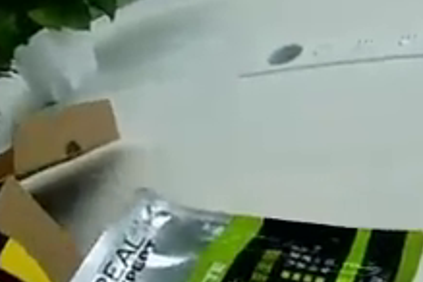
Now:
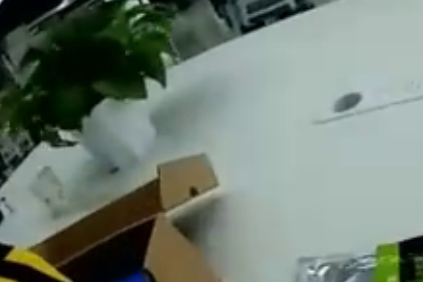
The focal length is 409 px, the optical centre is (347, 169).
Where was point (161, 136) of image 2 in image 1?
[102, 71]
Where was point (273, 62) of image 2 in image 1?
[235, 2]
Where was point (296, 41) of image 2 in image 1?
out of view
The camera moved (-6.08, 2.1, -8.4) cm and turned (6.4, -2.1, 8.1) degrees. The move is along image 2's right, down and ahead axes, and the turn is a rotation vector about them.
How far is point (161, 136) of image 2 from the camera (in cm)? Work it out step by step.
In image 1: (102, 71)
Lens distortion: too large to triangulate
Depth by eye ~ 71.6 cm
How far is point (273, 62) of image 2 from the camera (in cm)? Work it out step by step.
In image 1: (235, 2)
Lens distortion: too large to triangulate
Depth by eye ~ 77.5 cm
